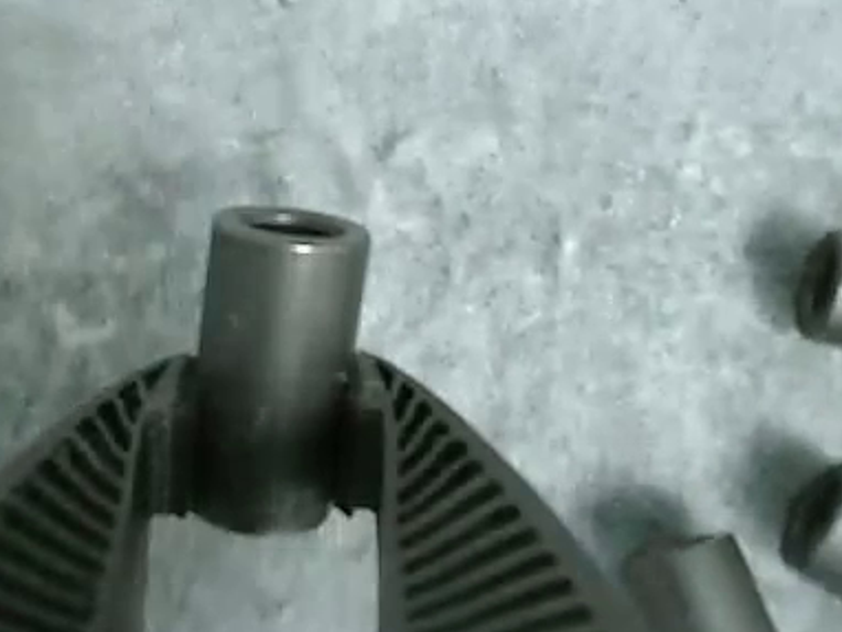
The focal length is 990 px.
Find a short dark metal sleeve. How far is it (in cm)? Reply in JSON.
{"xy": [283, 293], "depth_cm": 10.5}
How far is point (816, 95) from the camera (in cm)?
17.3
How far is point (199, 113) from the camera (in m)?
0.180
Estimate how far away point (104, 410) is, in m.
0.106
